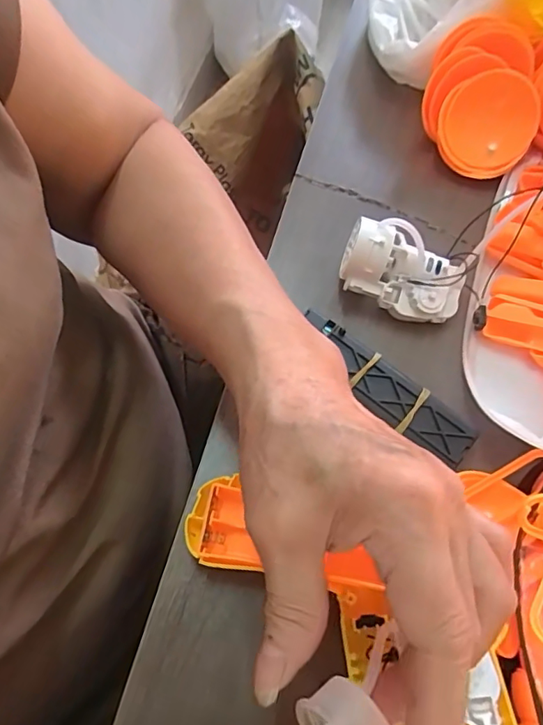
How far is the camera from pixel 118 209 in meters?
0.263

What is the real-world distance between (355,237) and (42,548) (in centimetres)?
23.2

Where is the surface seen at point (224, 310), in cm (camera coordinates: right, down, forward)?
(-2.0, -2.0, 21.5)

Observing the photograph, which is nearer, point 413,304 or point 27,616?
point 27,616

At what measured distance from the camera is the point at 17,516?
8.68 inches

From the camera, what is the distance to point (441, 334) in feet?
0.998

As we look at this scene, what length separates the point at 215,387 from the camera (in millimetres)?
356

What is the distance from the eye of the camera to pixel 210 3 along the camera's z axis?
1.257 m

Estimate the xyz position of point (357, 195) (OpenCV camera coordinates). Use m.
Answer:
(0.056, -0.107, 0.352)

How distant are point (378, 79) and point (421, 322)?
8.37 inches

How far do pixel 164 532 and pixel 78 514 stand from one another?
2.16 inches

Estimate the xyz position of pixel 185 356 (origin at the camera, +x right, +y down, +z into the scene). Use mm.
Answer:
(-62, -1, 366)

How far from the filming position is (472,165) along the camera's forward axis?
35.8cm

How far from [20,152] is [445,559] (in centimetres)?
20.3

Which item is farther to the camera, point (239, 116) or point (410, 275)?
point (239, 116)

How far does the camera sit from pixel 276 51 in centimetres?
61.3

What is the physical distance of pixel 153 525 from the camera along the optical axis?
0.282m

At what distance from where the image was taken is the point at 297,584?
15.8cm

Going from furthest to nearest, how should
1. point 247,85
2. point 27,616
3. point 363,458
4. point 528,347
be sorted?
point 247,85
point 528,347
point 27,616
point 363,458

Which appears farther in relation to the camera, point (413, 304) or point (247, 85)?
point (247, 85)

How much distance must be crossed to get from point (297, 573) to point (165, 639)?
11.0cm

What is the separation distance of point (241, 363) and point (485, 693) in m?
0.159

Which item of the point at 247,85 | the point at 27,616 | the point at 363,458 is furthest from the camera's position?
the point at 247,85
